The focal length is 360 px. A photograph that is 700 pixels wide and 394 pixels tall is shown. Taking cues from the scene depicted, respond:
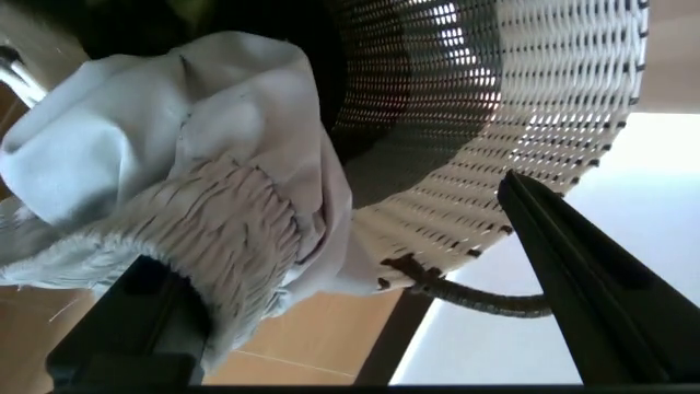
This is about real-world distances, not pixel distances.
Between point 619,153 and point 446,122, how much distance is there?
43.4 centimetres

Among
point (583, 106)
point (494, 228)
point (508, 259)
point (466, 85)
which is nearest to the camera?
point (494, 228)

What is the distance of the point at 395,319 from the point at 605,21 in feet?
2.343

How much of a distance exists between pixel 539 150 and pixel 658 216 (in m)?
0.386

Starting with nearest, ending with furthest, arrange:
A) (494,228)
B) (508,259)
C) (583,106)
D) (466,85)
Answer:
1. (494,228)
2. (583,106)
3. (466,85)
4. (508,259)

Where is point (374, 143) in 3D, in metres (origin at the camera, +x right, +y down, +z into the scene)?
(0.041, -0.089, 0.583)

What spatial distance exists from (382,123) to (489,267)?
421 mm

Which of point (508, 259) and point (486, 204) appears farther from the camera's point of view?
point (508, 259)

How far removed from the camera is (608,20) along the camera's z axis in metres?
0.374

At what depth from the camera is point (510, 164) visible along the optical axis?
41.7 centimetres

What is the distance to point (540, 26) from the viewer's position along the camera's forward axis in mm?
426

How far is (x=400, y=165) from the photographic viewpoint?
49.1 centimetres

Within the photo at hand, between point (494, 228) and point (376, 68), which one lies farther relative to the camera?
point (376, 68)

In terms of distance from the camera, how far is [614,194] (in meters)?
0.684

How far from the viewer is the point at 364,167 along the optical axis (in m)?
0.520

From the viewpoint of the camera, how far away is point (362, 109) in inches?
25.21

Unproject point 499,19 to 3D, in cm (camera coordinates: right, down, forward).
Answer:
(19.3, -23.1, 45.5)

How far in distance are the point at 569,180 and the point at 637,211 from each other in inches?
16.38

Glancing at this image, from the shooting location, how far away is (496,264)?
2.573ft

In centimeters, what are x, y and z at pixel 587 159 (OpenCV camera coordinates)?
(25.0, -4.1, 37.0)

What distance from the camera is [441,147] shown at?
0.496 metres

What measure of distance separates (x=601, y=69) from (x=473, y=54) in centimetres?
16.2

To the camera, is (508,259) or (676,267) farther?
(508,259)
